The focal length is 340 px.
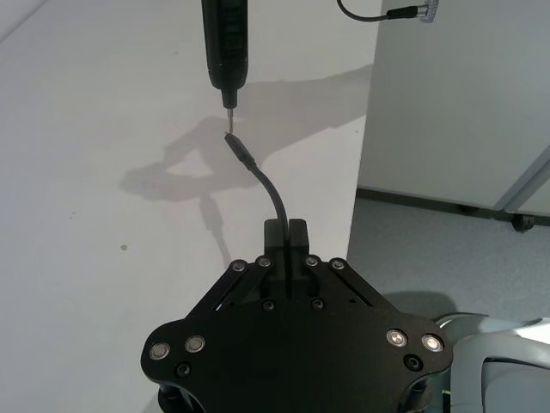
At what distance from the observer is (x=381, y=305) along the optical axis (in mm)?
133

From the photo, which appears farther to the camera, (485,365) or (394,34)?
(394,34)

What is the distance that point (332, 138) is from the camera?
0.340 metres

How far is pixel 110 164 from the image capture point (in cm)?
34.4

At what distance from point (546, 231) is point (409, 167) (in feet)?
2.232

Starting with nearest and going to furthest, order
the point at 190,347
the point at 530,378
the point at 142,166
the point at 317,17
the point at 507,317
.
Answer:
the point at 190,347 < the point at 142,166 < the point at 317,17 < the point at 530,378 < the point at 507,317

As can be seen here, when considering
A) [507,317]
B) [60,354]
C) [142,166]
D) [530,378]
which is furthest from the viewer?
[507,317]

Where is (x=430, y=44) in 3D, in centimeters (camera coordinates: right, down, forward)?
(41.2, -43.0, 88.2)

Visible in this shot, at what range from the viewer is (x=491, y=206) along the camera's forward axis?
4.449ft

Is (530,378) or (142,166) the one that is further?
(530,378)

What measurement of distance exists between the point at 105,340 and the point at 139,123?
0.230m

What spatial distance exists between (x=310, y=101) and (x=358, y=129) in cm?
6.8

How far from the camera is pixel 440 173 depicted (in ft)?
4.134

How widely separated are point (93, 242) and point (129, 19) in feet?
1.286

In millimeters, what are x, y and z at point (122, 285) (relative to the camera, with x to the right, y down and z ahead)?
(-124, 63, 276)

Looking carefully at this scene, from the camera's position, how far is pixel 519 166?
3.790ft

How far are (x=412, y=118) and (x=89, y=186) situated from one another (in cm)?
101.5

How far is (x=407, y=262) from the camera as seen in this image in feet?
4.309

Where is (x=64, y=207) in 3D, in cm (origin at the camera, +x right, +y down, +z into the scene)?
(-20.0, 0.0, 31.8)

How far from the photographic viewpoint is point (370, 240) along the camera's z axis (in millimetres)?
1371

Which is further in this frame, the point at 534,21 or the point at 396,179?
the point at 396,179

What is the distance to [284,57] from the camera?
428mm
